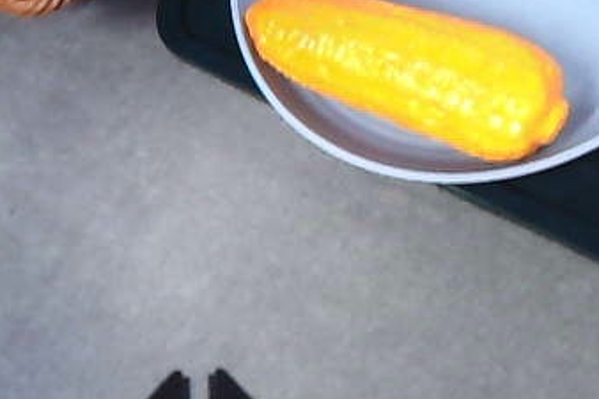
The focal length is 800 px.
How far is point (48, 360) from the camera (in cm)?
38.7
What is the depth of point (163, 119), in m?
0.396
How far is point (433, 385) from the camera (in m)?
0.323
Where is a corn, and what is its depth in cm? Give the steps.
Location: (410, 70)
Edges: (255, 3), (564, 123)
Size in the image = sqrt((564 - 255)^2 + (123 - 3)^2) = 331 px
True size ≈ 13.5 cm
Distance = focal length * true size / size in the image = 800 * 13.5 / 331 = 32.6 cm
